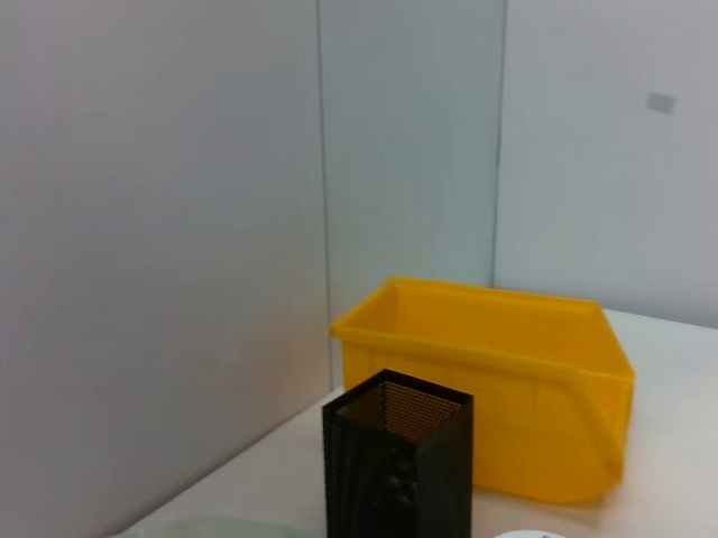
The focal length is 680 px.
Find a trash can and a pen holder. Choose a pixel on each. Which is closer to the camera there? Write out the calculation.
Trash can: pixel (505, 381), depth: about 48.5 cm
Pen holder: pixel (398, 471), depth: about 40.1 cm
Comparison: 40.1 < 48.5
Answer: pen holder
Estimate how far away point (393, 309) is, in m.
0.64
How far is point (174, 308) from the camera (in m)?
0.50
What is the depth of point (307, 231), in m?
0.62
